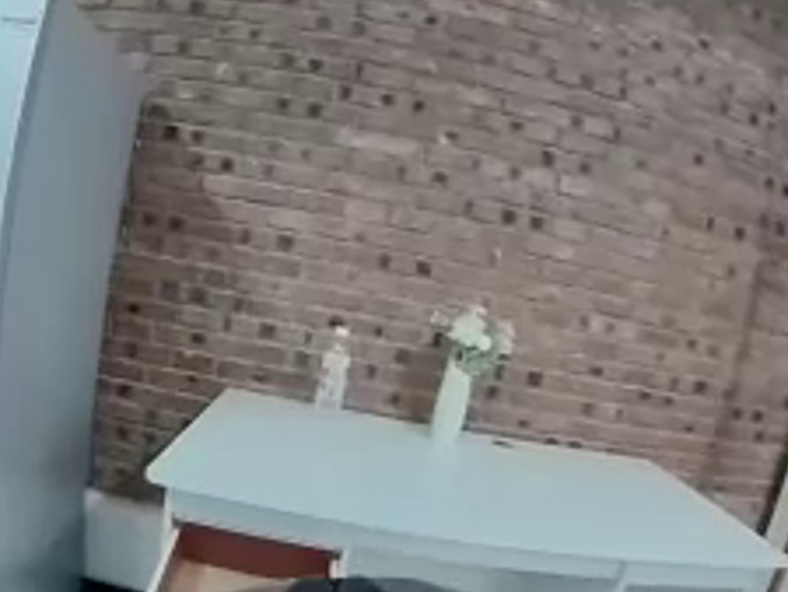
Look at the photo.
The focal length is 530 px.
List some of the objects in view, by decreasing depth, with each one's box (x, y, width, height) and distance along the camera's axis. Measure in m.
- clear plastic bottle: [315, 322, 39, 88]; 1.233 m
- white flower vase: [431, 361, 42, 84]; 1.212 m

